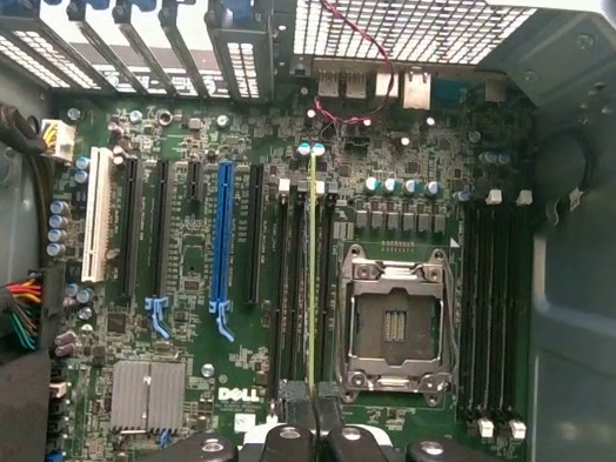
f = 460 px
I want to know how far the motherboard at pixel (196, 273) is from the camera. Reply in plain English. That's 304 millimetres.
Give the 3D distance separating the motherboard at pixel (196, 273) and point (529, 142). Reply in plain English. Around 242 millimetres, point to point.
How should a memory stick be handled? Hold it by its edges and avoid touching the metal contacts.
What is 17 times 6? It's 102
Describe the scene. The photo looks down into an open computer case with a green circuit board inside. The board has long slots, a square metal-framed socket and a grey finned heatsink. A dark gripper at the bottom edge holds a thin green board upright near some of the slots.
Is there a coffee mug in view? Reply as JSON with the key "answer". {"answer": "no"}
the depth at point (529, 142)? Reply in plain English. 320 millimetres, roughly.
